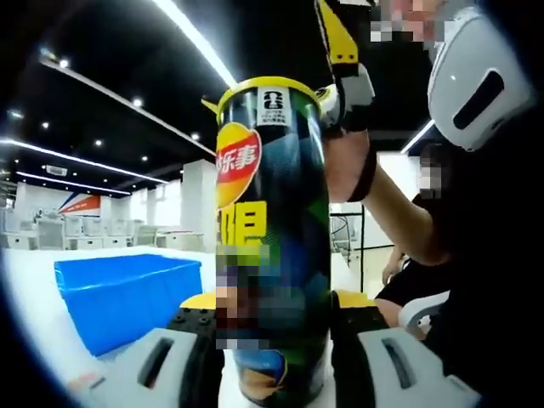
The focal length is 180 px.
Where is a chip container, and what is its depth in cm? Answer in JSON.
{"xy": [274, 247], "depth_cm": 7.1}
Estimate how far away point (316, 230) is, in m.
0.079
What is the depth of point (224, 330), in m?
0.065
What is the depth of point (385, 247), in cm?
425.0
